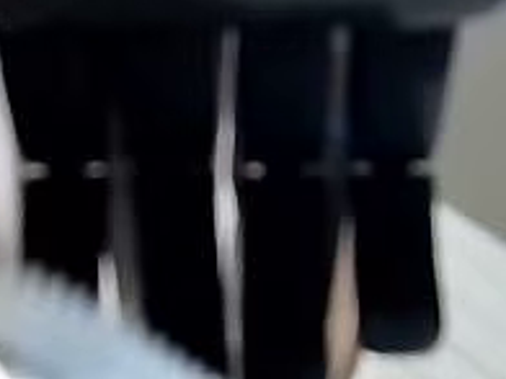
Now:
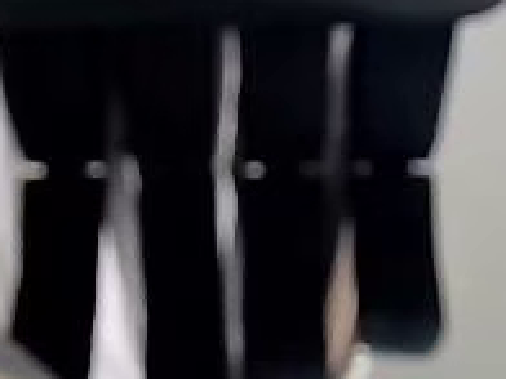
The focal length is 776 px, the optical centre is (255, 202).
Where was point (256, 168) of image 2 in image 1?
moved
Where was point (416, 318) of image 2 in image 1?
on the gripper
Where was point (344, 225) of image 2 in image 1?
moved
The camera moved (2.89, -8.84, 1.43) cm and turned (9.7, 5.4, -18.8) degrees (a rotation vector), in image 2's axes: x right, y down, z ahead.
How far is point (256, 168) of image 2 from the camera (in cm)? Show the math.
In image 1: it moved, so can't triangulate
Estimated depth ≈ 12.3 cm
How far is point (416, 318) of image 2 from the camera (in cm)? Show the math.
In image 1: it moves with the camera, so can't triangulate
Estimated depth ≈ 12.9 cm
